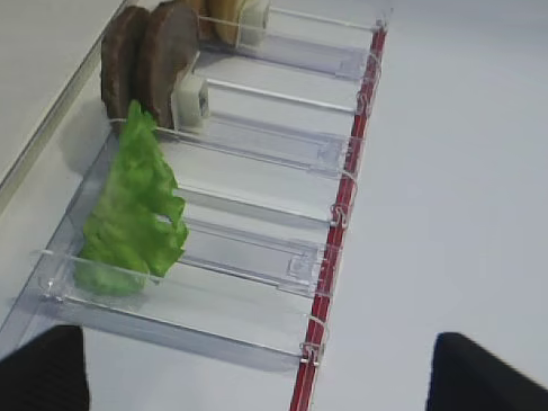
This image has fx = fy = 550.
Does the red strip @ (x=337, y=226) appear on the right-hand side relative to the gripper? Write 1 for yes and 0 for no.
1
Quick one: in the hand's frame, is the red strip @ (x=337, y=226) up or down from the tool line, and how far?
Down 6.5 cm.
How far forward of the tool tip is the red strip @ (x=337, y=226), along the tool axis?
Approximately 26.2 cm.
